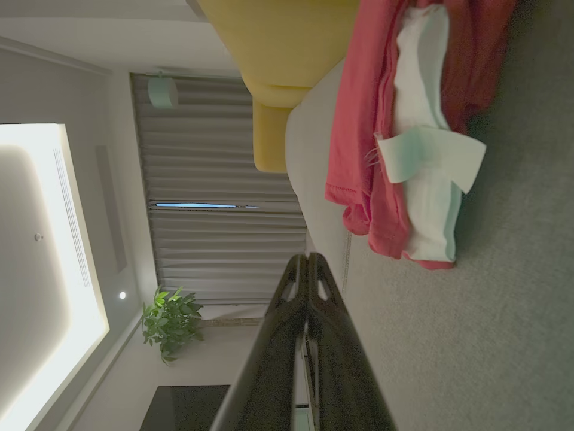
Measured from the camera, the plant located at 169,321 is 3.29 m away.
Pixel 8,131 appears at a camera distance of 2.22 m.
The straight-line distance between pixel 8,131 and pixel 543,309 is 3.07 m.
Looking through the camera, pixel 543,309 is about 0.12 m away.
Measured from the camera, pixel 121,100 is 3.41 m away.
The Euclidean distance from the plant located at 169,321 to pixel 365,277 measures 3.44 m.
The z-distance from the camera to pixel 257,112 is 2.75 m.
The camera sees pixel 365,277 at a depth of 0.36 m.
